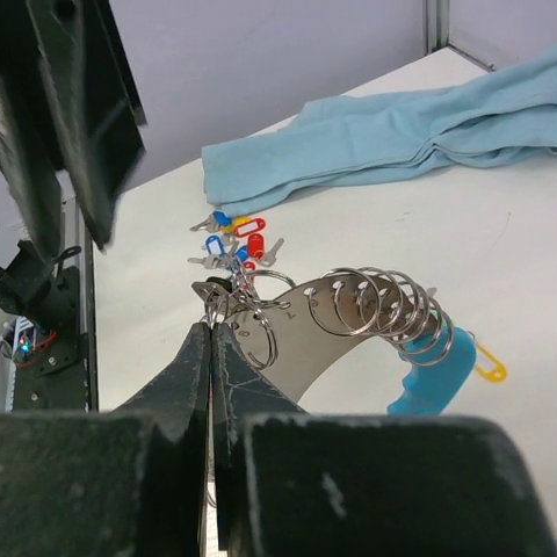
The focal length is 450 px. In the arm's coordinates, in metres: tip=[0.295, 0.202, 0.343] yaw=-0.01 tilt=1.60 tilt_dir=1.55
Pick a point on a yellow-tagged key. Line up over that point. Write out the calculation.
Yellow-tagged key: at (490, 368)
Where the gripper would land: (339, 537)
Offset right in the picture ≈ 0.170 m
Offset up in the picture ≈ 0.133 m
Picture right, in the arm's axes = (cos(yaw), sin(yaw)) = (cos(-0.01), sin(-0.01)) = (1.000, -0.010)
Picture up, in the arm's axes = (-sin(yaw), cos(yaw)) = (0.010, 1.000)
Move = offset right × picture right + offset up × picture up = 0.170 × (1.000, -0.010) + 0.133 × (0.010, 1.000) = (0.171, 0.131) m
Target = tip + move = (0.295, 0.202) + (0.171, 0.131) = (0.466, 0.333) m
Length of the move = √(0.171² + 0.131²) = 0.215 m
Lined up before moving (within 0.02 m)? 0.215 ≥ 0.02, so no
